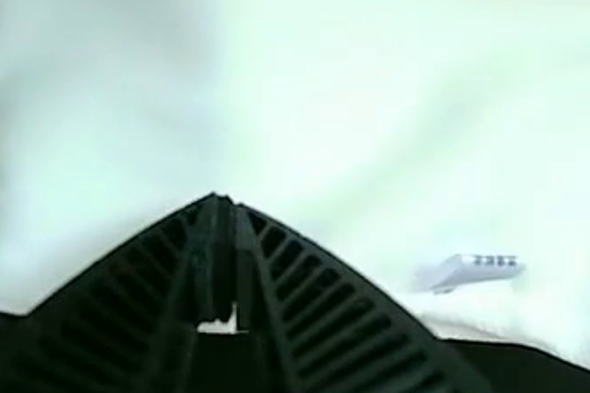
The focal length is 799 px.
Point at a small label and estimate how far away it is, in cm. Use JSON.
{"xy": [471, 269], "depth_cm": 15.1}
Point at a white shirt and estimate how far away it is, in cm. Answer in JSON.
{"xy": [406, 34], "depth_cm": 14.7}
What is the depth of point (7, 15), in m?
0.142
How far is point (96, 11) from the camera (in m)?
0.142
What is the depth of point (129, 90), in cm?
14.4
